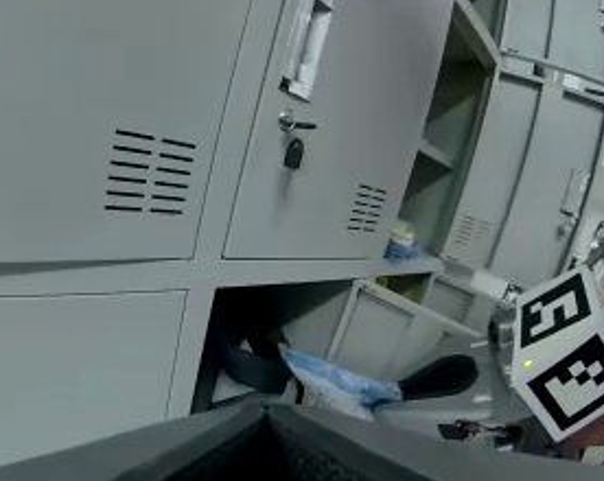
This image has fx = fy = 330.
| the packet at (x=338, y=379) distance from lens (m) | 0.275 |
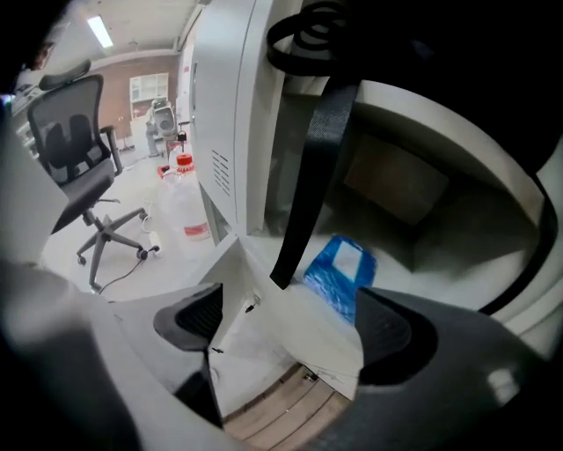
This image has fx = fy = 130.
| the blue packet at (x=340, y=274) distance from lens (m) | 0.166 |
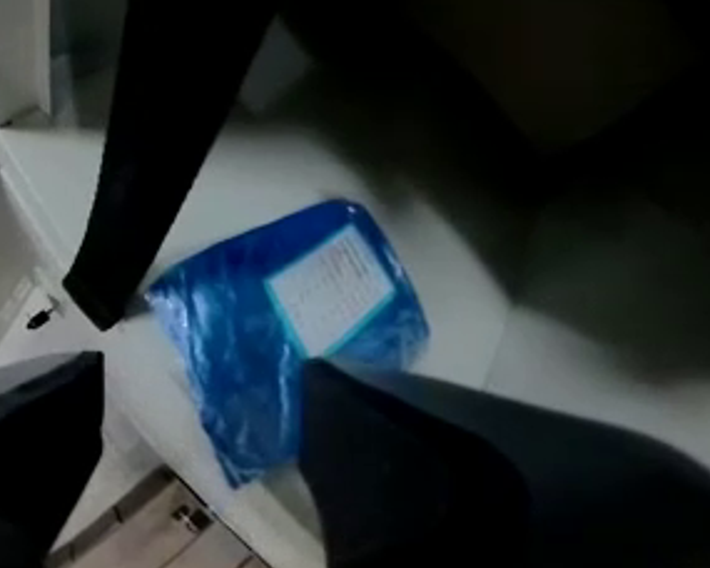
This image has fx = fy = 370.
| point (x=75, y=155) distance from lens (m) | 0.120 |
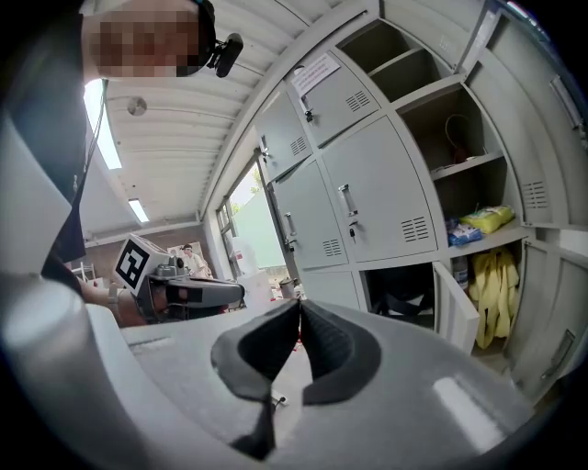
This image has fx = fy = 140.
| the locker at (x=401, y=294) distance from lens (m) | 0.451 |
